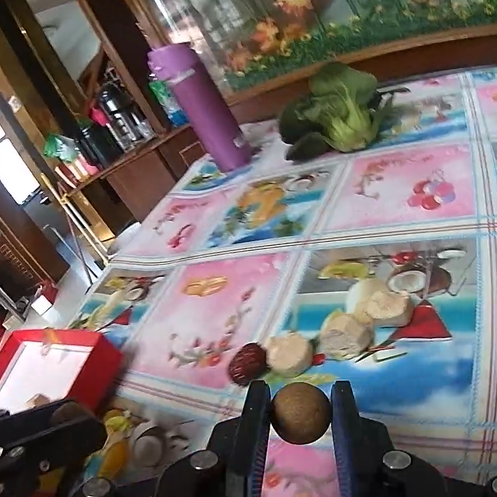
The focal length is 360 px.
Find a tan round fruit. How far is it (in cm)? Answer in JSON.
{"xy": [301, 412], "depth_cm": 10.8}
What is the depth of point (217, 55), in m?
1.191
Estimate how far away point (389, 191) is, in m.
0.296
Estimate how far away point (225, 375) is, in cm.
22.6
